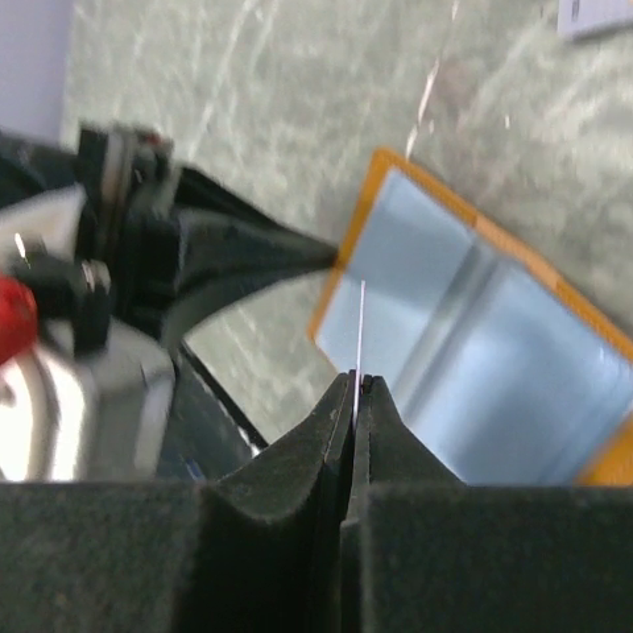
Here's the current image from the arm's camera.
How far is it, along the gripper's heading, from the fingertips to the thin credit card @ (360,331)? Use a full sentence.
The fingertips would draw level with the thin credit card @ (360,331) after a forward move of 2.9 in.
